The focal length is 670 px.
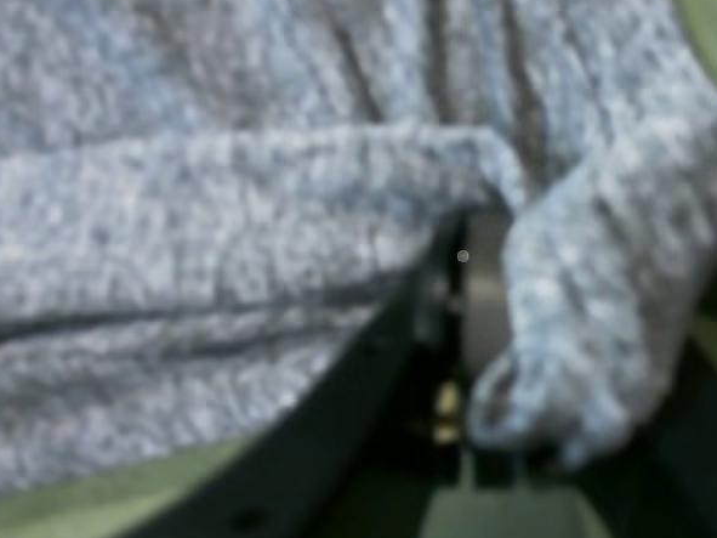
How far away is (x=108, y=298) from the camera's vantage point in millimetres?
126

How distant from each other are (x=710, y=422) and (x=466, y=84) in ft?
0.25

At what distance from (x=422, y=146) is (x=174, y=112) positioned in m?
0.05

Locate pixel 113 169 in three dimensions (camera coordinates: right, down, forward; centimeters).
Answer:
(-4.2, -1.8, 13.4)

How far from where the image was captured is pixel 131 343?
12.7 cm

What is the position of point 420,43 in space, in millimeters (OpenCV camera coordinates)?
(11, -40, 120)

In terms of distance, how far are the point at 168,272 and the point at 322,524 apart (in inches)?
2.77

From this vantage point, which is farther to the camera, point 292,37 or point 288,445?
point 292,37

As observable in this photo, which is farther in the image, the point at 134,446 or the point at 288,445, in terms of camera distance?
the point at 134,446

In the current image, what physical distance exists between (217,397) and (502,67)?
78 millimetres

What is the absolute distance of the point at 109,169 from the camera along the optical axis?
134 mm

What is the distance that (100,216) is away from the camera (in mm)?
131

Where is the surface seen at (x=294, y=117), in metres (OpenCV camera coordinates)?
(-0.010, -0.027, 0.127)

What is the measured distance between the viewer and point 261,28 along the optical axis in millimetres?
128

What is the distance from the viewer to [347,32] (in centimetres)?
12.5

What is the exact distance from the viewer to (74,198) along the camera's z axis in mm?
134

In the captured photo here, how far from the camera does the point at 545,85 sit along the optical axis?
113 mm

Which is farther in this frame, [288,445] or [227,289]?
[227,289]

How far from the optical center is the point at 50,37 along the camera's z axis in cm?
13.7

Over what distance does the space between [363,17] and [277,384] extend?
0.221 ft

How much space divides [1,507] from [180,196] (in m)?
0.07
